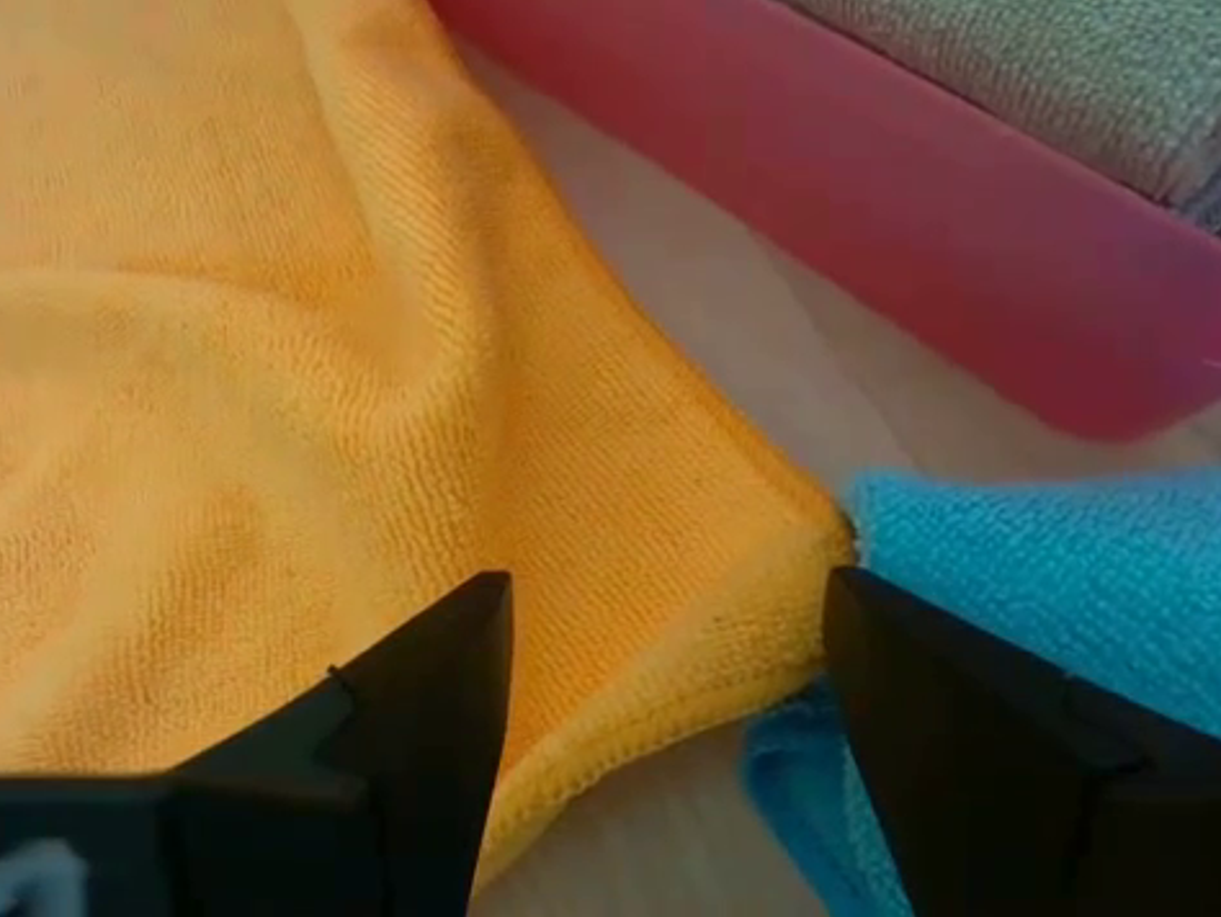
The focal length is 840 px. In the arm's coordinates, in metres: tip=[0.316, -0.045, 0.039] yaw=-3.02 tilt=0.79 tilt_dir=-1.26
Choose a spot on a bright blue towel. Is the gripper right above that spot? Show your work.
Bright blue towel: at (1152, 611)
Where the gripper would land: (698, 666)
Error right in the picture ≈ 0.062 m
Error up in the picture ≈ -0.002 m
Picture right, in the arm's axes = (cos(yaw), sin(yaw)) = (cos(-3.02), sin(-3.02)) = (-0.993, -0.121)
Picture up, in the arm's axes = (-sin(yaw), cos(yaw)) = (0.121, -0.993)
Move = error right × picture right + error up × picture up = 0.062 × (-0.993, -0.121) + (-0.002) × (0.121, -0.993) = (-0.062, -0.006) m
Target = tip + move = (0.316, -0.045) + (-0.062, -0.006) = (0.254, -0.051) m
Length of the move = √((-0.062)² + (-0.006)²) = 0.062 m
Lined up (within 0.02 m)? 0.062 ≥ 0.02, so no
